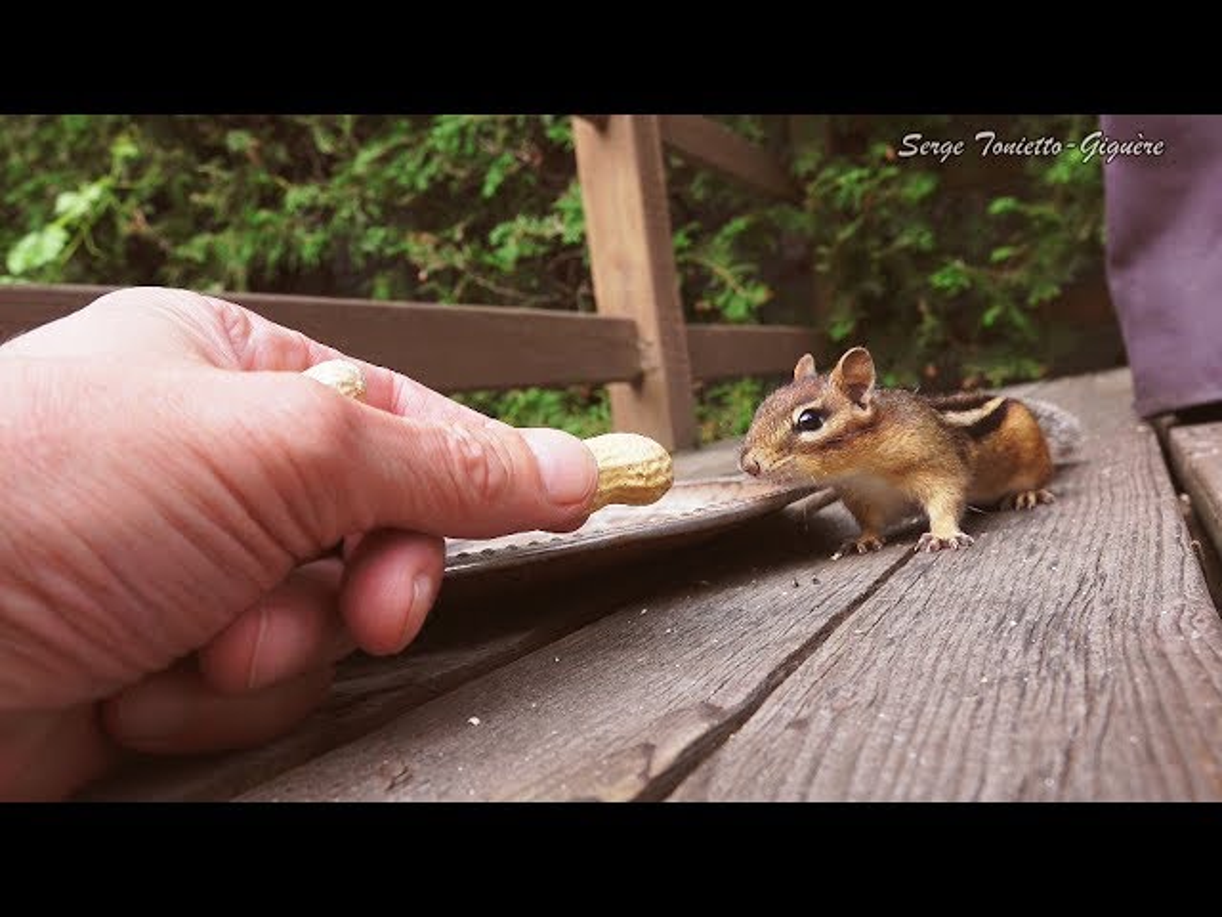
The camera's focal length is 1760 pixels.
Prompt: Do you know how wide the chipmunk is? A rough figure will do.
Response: 56 millimetres, roughly.

